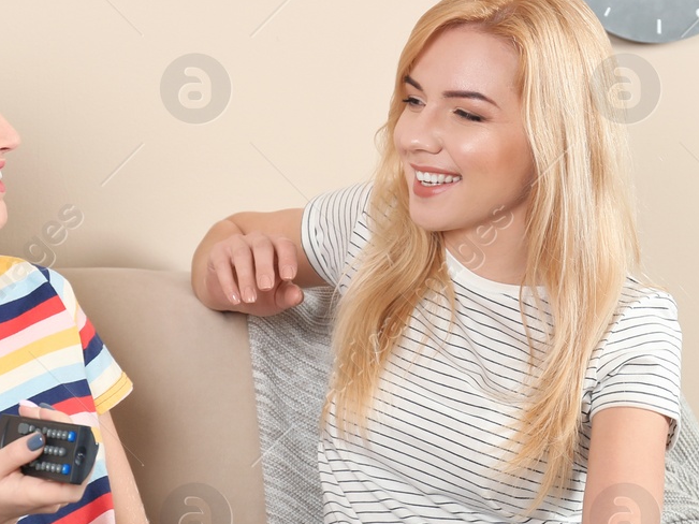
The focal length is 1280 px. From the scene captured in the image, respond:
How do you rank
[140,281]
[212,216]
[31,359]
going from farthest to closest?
[212,216] → [140,281] → [31,359]

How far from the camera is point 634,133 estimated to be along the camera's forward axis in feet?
6.84

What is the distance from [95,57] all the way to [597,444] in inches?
35.9

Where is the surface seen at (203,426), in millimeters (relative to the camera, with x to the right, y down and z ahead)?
(-178, 202, 1569)

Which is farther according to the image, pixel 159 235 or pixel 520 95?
pixel 159 235

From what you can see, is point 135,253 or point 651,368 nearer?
point 651,368

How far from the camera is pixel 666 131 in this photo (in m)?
2.09

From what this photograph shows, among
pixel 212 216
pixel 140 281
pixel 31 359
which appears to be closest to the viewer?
pixel 31 359

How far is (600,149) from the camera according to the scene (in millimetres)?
1498

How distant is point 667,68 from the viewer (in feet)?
6.83

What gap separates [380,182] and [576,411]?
385 millimetres

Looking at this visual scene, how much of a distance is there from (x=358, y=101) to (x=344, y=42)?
0.09m

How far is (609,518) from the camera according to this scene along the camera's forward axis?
4.23 feet

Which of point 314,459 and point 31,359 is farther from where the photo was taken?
point 314,459

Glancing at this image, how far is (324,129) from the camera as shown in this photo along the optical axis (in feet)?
6.36

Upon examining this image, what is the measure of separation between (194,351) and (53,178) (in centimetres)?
38

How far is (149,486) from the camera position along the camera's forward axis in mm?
1537

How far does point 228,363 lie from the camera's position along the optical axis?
1.60 metres

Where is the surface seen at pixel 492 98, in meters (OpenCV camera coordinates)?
(0.16, -0.19, 1.47)

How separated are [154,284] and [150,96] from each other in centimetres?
36

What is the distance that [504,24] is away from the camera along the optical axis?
58.1 inches

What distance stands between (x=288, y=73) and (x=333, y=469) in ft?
2.14

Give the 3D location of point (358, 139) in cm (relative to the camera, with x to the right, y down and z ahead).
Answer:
(1, -19, 196)
